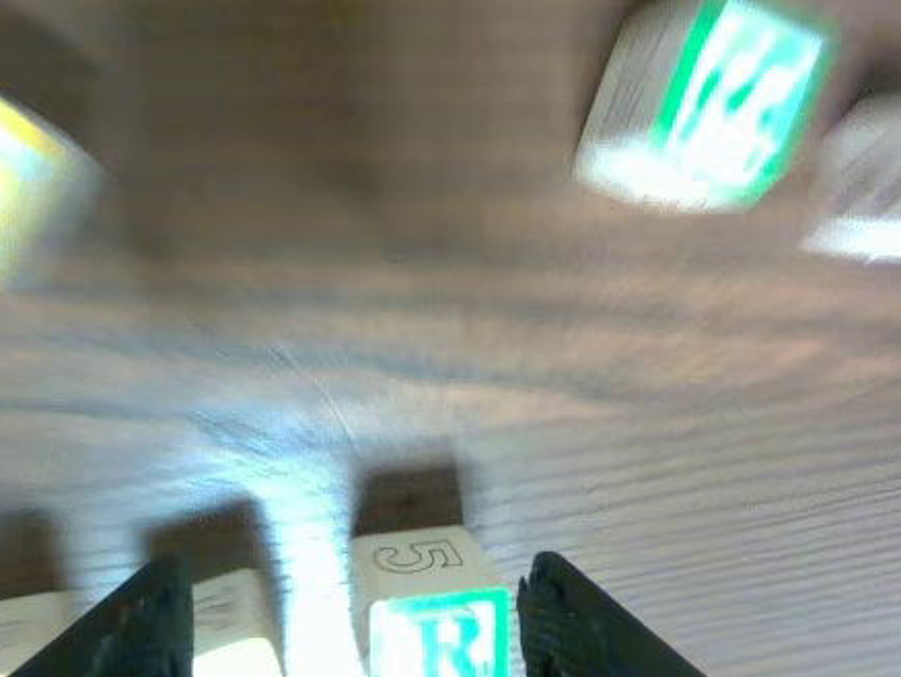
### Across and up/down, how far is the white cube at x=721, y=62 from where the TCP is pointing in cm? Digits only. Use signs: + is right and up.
[+6.9, +6.7]

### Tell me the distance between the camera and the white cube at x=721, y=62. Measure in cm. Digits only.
12.3

